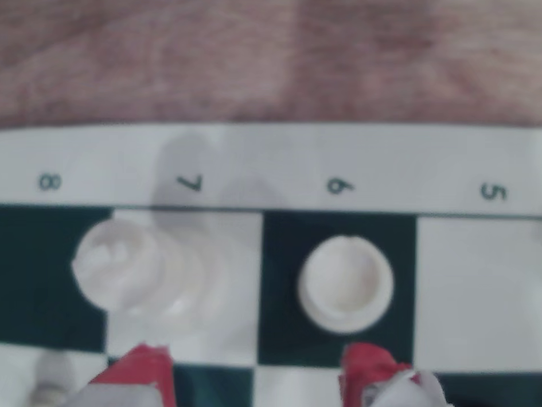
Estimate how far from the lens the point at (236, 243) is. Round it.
0.17 metres.
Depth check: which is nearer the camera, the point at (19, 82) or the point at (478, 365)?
The point at (478, 365).
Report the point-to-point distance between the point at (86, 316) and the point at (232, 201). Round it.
0.05 metres.
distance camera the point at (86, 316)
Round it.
0.17 metres.
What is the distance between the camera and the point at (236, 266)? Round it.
0.17 metres.
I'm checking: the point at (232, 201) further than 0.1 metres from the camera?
Yes.
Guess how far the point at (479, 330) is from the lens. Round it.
0.16 metres.
